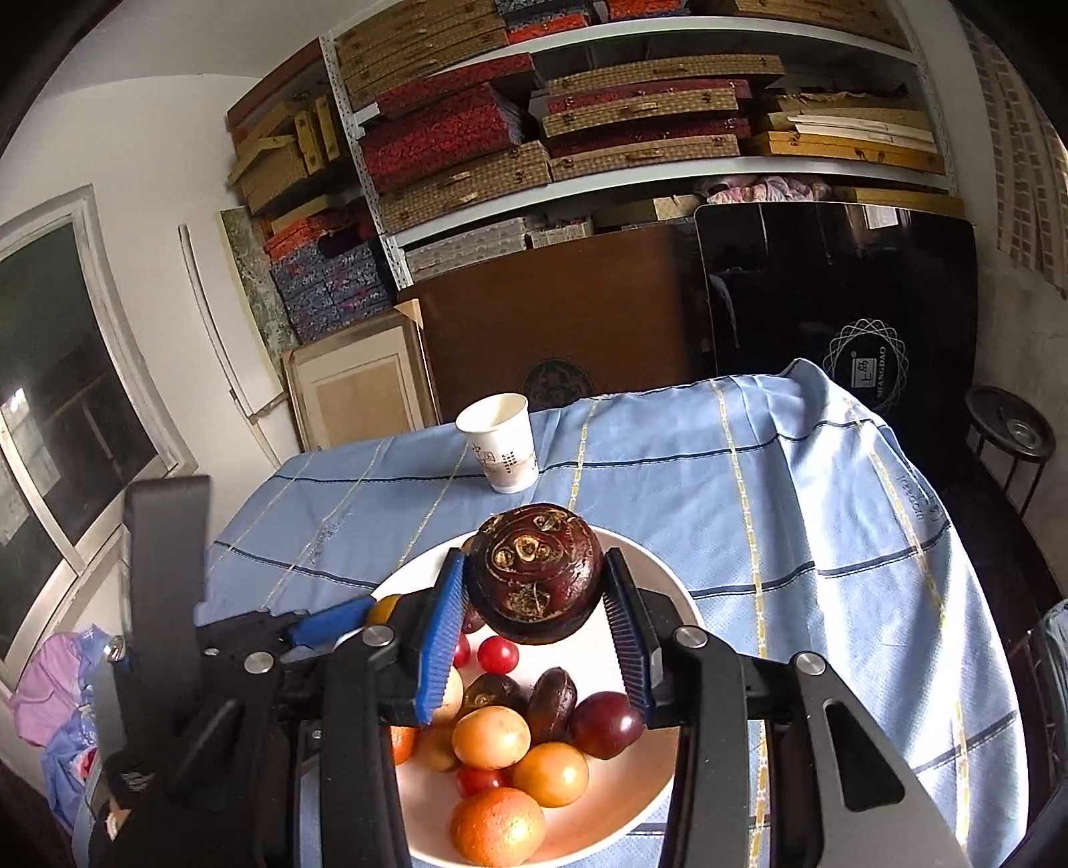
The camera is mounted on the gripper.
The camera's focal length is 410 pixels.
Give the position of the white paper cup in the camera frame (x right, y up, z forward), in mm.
-27, -7, 399
